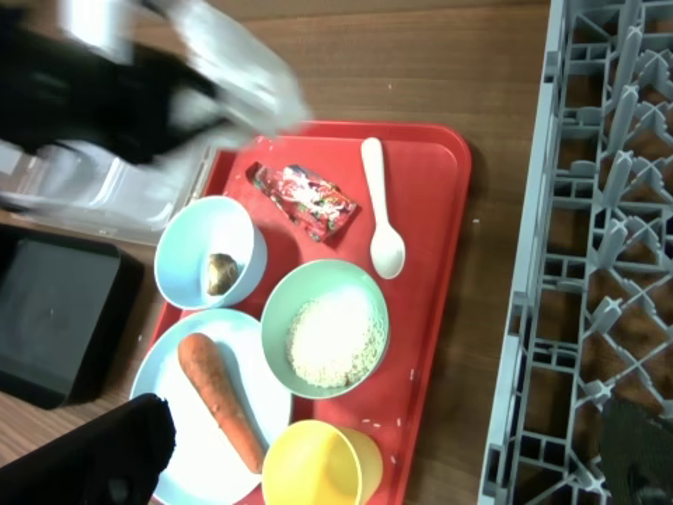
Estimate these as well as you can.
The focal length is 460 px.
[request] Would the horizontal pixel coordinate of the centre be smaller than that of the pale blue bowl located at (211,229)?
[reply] no
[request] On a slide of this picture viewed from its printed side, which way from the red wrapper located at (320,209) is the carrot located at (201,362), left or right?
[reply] left
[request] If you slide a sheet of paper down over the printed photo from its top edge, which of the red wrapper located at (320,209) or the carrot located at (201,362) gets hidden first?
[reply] the red wrapper
